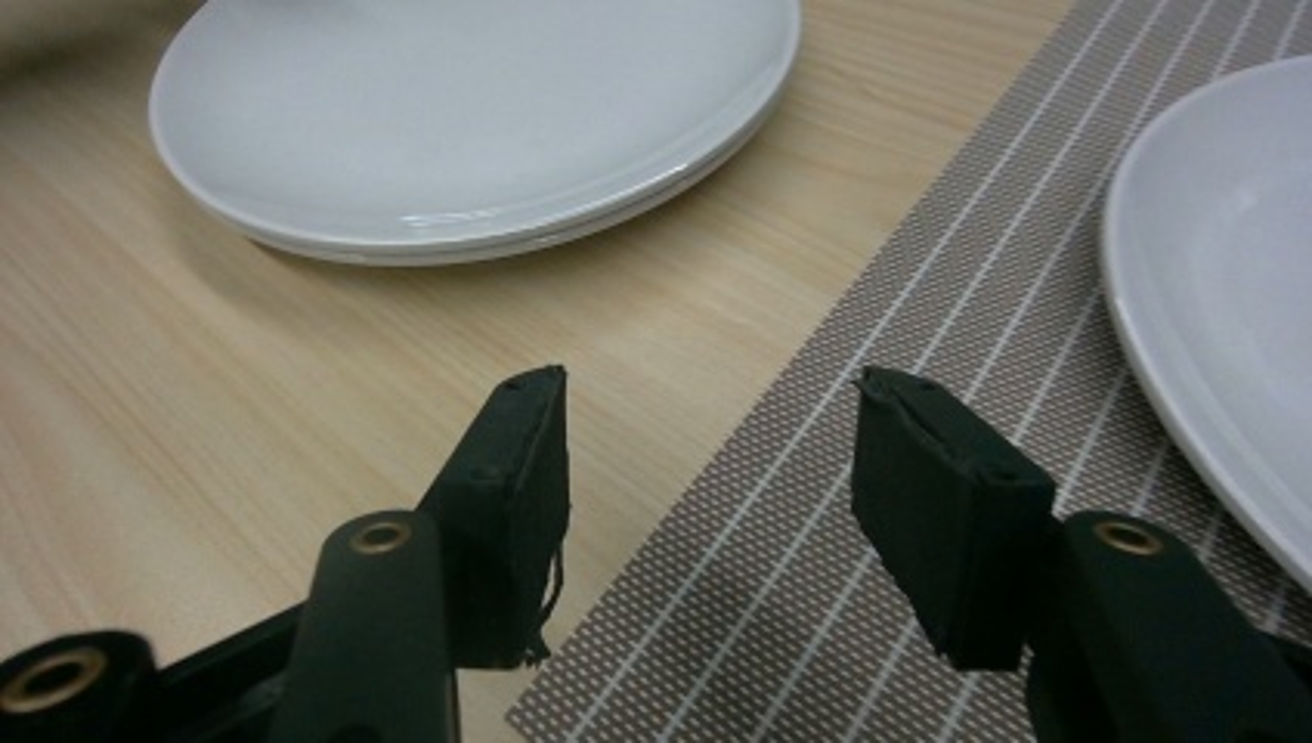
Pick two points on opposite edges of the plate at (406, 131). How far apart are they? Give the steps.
Actual size ≈ 16.8 cm
Edges: (153, 133), (753, 133)
Size in the image = 753 − 153 = 600 px
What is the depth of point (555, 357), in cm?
16.7
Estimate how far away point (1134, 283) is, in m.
0.152
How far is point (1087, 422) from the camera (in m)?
0.148
